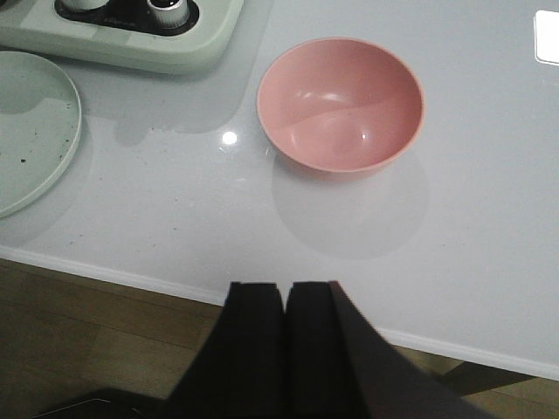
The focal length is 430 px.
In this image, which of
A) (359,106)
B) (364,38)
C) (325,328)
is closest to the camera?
(325,328)

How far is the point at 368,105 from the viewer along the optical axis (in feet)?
1.31

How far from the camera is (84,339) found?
3.536ft

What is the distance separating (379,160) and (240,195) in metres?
0.12

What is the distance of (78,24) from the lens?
38.6 cm

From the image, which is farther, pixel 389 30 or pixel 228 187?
pixel 389 30

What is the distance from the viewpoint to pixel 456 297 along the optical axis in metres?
0.34

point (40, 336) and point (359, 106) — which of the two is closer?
point (359, 106)

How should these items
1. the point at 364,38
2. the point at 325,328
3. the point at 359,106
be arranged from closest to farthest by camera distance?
the point at 325,328 → the point at 359,106 → the point at 364,38

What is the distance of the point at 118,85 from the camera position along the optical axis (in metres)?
0.43

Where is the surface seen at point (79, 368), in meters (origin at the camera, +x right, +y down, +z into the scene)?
(-0.476, 0.410, 1.049)

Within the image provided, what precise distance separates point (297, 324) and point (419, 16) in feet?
1.51

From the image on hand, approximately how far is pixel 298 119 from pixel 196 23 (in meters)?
0.12

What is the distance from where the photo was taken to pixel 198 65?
0.39m

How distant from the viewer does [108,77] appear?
1.428ft

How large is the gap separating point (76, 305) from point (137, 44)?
3.046 ft

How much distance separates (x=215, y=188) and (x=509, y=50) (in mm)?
333

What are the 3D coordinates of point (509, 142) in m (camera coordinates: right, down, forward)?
(0.214, -0.052, 0.398)

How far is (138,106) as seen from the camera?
421mm

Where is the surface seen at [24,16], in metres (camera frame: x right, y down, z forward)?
(-0.229, -0.166, 0.392)

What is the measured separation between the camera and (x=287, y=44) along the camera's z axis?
17.89 inches

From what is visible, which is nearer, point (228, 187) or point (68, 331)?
point (228, 187)
